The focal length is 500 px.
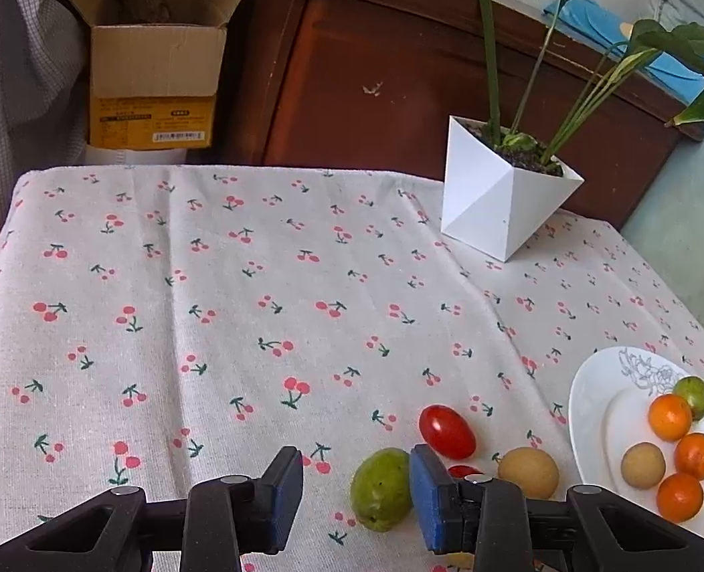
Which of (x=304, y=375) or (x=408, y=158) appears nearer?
(x=304, y=375)

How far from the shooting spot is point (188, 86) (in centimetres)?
42.4

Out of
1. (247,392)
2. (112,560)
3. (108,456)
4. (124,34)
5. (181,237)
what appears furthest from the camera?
(124,34)

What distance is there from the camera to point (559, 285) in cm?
39.2

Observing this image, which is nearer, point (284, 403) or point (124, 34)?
point (284, 403)

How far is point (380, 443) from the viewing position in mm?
223

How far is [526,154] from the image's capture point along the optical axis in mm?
347

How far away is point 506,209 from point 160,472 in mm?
287

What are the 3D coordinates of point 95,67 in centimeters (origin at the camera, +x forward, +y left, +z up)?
(38.1, 23.1, 20.3)

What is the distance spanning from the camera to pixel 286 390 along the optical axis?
22.8cm

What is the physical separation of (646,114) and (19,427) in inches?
22.18

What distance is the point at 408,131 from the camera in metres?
0.394

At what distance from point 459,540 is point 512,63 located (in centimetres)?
36.7

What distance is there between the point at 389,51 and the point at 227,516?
1.099 ft

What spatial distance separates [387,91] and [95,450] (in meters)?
0.313

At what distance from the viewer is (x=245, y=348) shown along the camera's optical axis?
0.240m

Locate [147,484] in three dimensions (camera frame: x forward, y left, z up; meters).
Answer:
(0.169, 0.079, -0.074)

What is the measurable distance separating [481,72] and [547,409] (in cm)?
26.2

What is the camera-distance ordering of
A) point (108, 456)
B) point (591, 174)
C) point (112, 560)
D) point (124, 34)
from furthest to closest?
point (591, 174)
point (124, 34)
point (108, 456)
point (112, 560)

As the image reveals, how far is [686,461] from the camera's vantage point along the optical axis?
9.73 inches

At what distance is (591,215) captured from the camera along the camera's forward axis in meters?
0.530

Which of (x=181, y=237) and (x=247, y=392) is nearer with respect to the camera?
(x=247, y=392)

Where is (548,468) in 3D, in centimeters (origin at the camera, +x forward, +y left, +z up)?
(20.9, -9.2, -8.4)
